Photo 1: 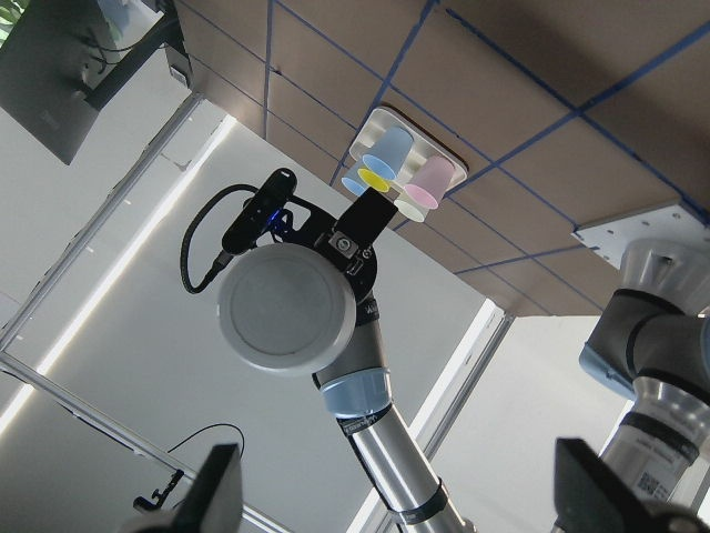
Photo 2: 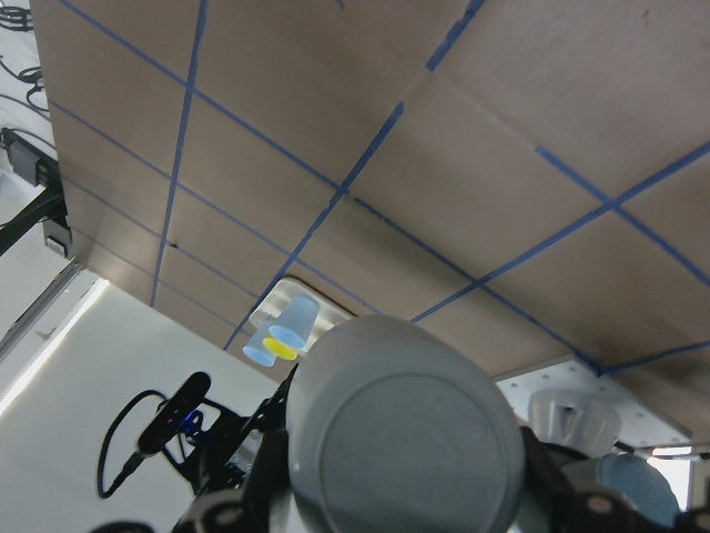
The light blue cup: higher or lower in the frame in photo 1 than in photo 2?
Higher
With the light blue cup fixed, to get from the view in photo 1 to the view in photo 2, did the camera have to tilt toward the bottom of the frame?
No
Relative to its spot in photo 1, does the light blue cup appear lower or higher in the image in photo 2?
Lower
